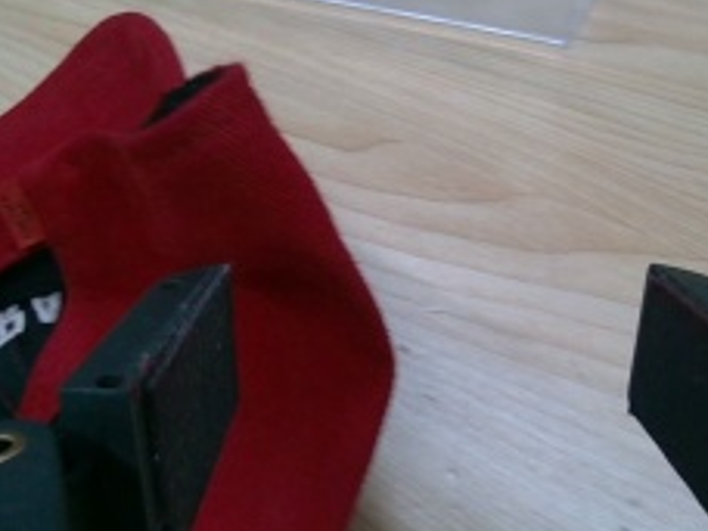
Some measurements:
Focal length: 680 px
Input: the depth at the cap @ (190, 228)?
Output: 16.8 cm.
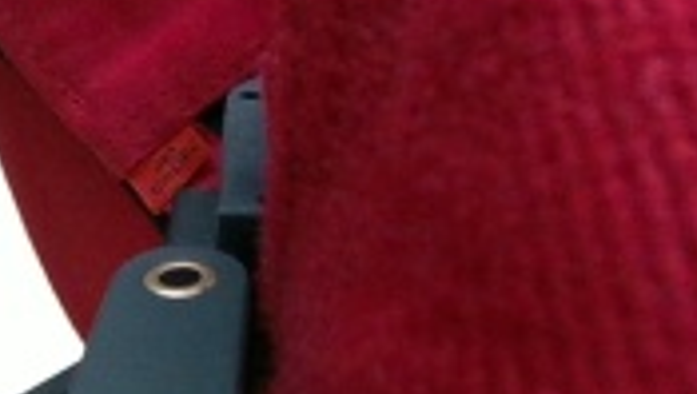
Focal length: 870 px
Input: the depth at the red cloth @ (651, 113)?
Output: 5.4 cm.
